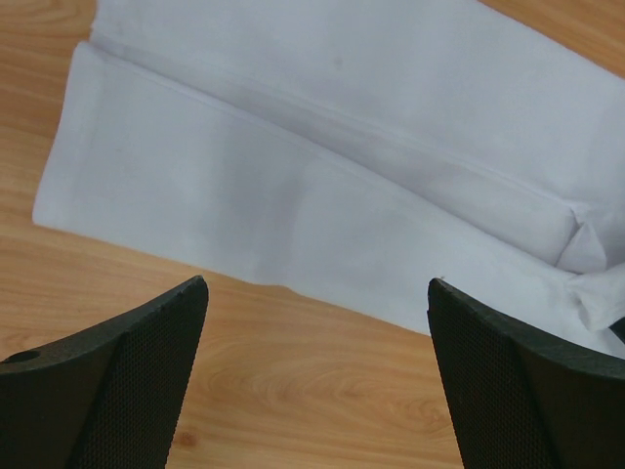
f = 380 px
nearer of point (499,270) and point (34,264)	point (34,264)
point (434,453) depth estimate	320 millimeters
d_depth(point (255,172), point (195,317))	116 millimeters
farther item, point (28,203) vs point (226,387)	point (226,387)
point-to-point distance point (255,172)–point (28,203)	137 millimeters
